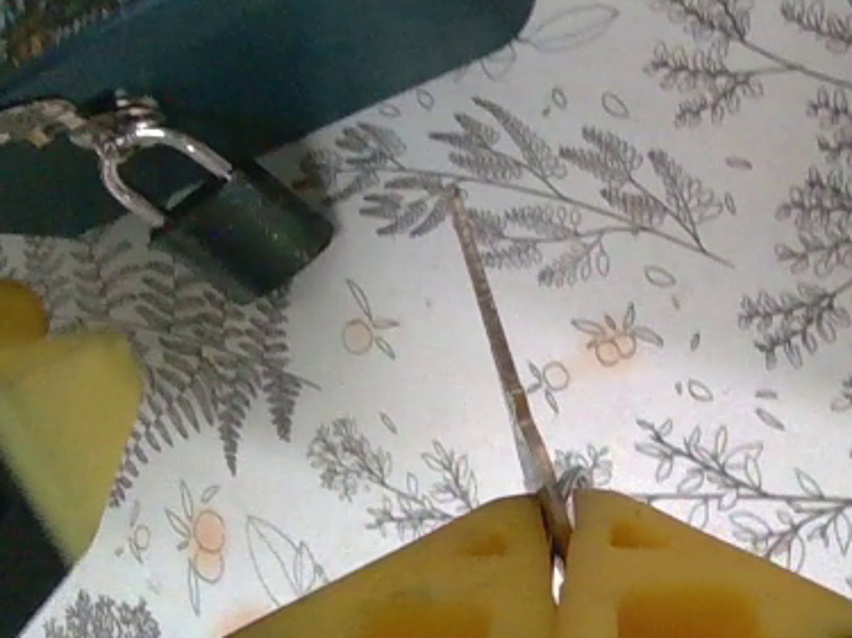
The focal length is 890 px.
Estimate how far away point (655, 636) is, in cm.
7.2
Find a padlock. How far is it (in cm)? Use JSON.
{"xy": [241, 228], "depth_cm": 19.8}
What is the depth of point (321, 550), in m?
0.21
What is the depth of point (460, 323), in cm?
19.8
